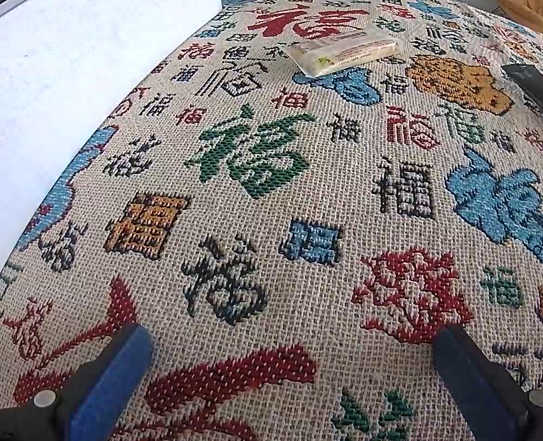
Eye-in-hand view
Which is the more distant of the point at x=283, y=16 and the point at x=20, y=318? point at x=283, y=16
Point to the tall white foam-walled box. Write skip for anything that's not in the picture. skip
